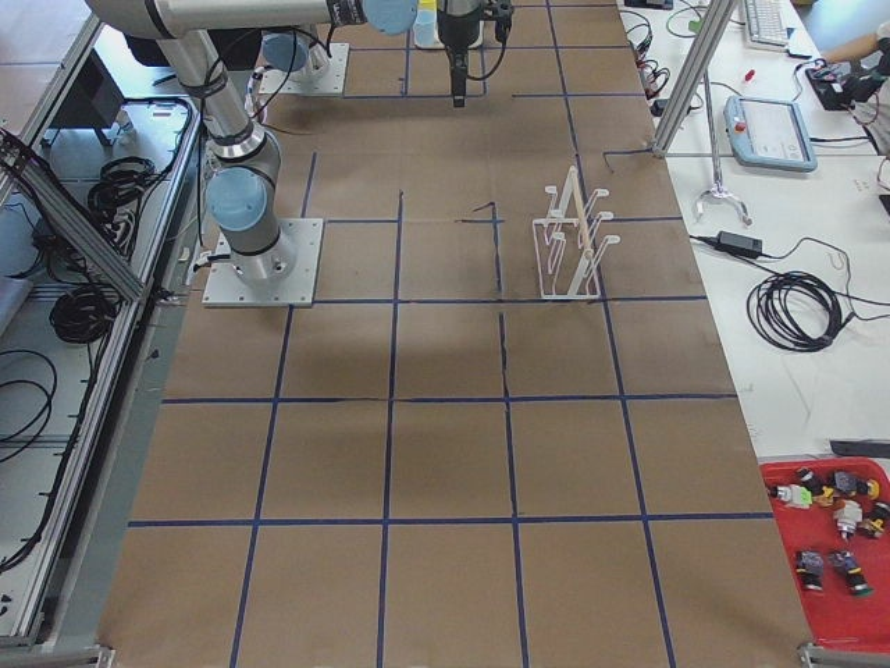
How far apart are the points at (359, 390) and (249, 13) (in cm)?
67.9
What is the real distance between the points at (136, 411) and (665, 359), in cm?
180.9
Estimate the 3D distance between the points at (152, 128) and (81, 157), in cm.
33.1
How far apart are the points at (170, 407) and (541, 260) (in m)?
0.874
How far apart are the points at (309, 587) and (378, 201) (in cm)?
89.8
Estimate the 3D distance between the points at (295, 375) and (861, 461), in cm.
116.8
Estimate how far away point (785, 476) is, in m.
1.036
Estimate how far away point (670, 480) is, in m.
0.976
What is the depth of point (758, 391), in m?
1.144
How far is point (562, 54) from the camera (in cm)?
163.1
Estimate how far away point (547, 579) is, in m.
0.893
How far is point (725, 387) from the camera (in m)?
1.062
